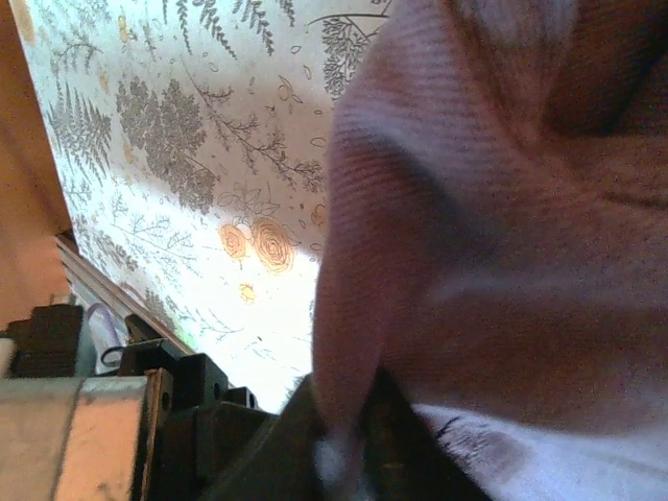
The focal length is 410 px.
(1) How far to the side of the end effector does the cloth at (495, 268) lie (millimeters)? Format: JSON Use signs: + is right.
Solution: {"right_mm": 43}
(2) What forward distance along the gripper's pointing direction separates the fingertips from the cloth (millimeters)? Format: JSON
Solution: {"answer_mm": 29}
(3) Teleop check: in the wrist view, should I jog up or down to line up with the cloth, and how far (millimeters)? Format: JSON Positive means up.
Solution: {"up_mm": 17}
